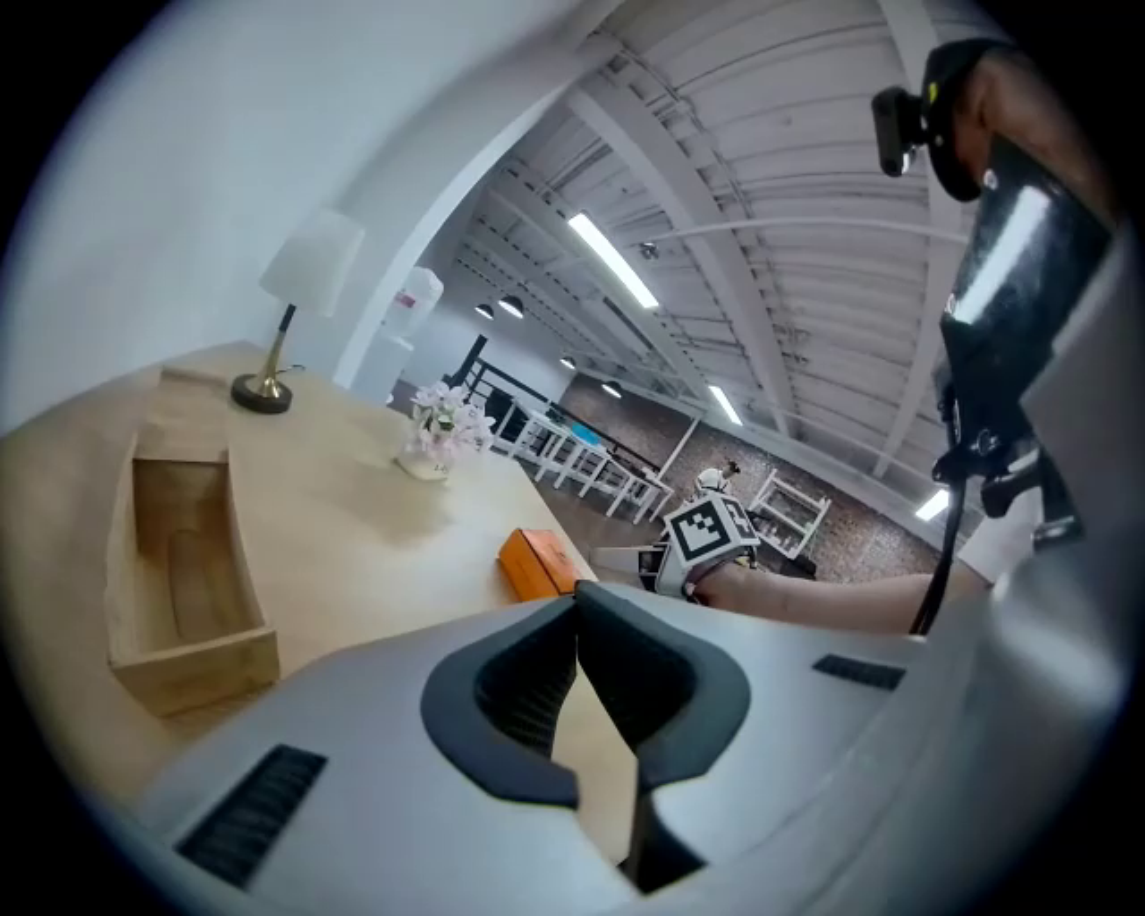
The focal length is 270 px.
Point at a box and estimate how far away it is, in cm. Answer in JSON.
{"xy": [539, 568], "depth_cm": 39.0}
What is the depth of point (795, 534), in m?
3.443
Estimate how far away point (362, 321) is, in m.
0.837
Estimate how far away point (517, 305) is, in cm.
421.7
